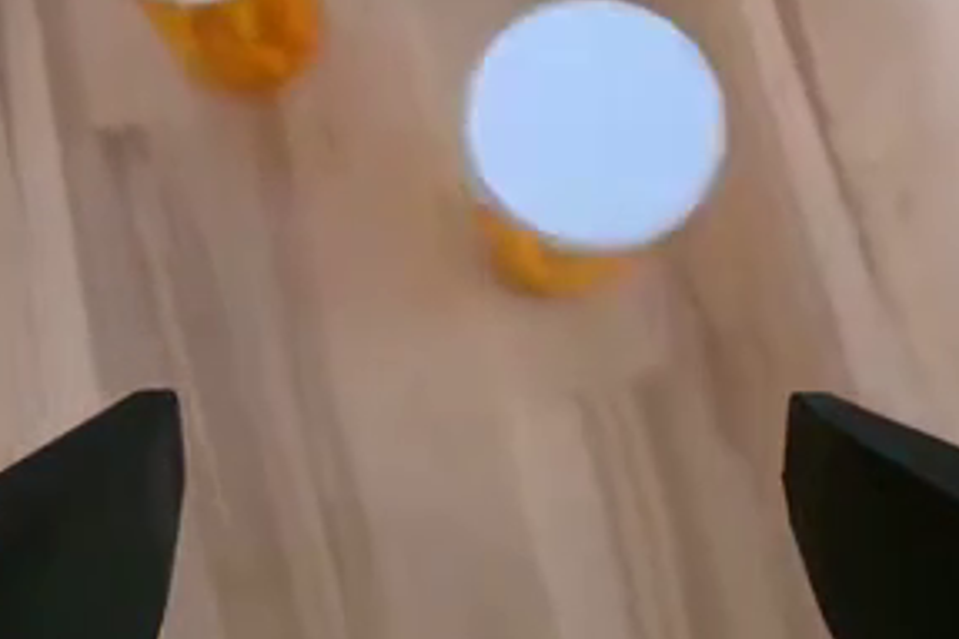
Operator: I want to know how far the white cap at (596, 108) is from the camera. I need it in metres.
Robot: The camera is 0.184 m from the white cap at (596, 108).
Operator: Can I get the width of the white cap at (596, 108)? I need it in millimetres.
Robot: Maybe 44 mm.
